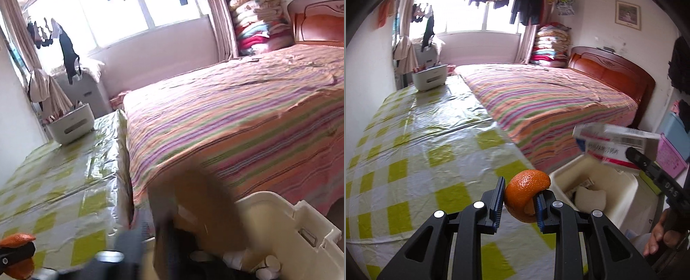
### Can you tell how far the striped cover at (272, 118) is from the camera?
(A) 0.22 meters
(B) 0.41 meters
(C) 0.12 meters
(B)

### whats closer to the camera the spot at (215, 5) or the spot at (292, 71)
(A) the spot at (292, 71)
(B) the spot at (215, 5)
(A)

### For this image, determine the depth of the spot at (89, 40).
(A) 2.42 meters
(B) 5.14 meters
(A)

### Judging from the image, how far is the striped cover at (272, 118) from the spot at (66, 72)?
(A) 2.07 meters
(B) 3.09 meters
(A)

### From the spot at (110, 179), how far is the spot at (292, 71)?
(A) 1.57 meters
(B) 0.81 meters
(B)

### Between the spot at (66, 72) and the spot at (227, 79), which is nearer the lens?
(A) the spot at (66, 72)
(B) the spot at (227, 79)
(B)

### Distance of the spot at (110, 179) from the lens?
(A) 0.39 meters
(B) 0.84 meters
(A)

### Estimate how far from the lens the spot at (98, 63) is.
(A) 2.31 meters
(B) 1.12 meters
(A)

